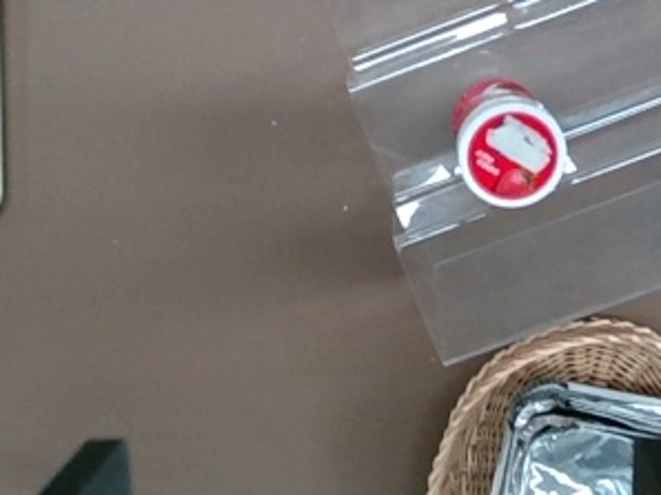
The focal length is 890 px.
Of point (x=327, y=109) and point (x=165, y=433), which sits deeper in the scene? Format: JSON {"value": "point (x=165, y=433)"}
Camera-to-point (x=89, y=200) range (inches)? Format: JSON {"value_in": 24.2}
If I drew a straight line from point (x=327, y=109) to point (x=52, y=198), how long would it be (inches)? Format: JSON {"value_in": 7.6}
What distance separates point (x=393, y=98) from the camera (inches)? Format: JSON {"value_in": 22.1}
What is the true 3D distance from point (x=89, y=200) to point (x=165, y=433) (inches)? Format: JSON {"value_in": 7.0}
